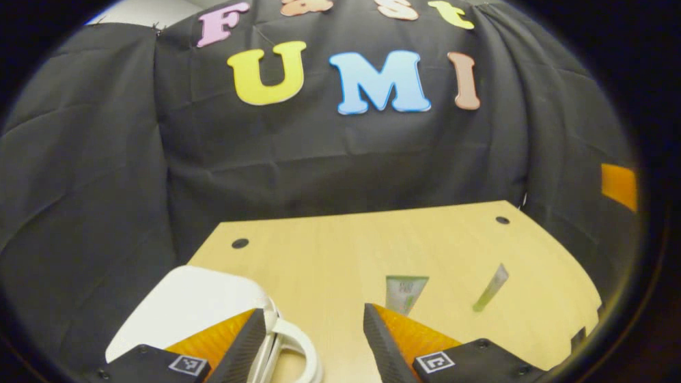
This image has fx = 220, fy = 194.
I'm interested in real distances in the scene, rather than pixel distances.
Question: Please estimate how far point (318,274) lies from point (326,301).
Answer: 3.9 in

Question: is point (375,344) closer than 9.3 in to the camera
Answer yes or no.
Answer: yes

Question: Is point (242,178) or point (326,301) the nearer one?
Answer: It looks like point (326,301) is nearer.

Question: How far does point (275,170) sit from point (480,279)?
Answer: The distance is about 37.4 in.

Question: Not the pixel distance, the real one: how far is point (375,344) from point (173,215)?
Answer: It comes to 54.5 in.

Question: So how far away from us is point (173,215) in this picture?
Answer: Close to 40.5 in.

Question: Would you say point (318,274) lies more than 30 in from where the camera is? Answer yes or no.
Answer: no

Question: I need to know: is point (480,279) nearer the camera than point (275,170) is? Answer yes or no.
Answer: yes

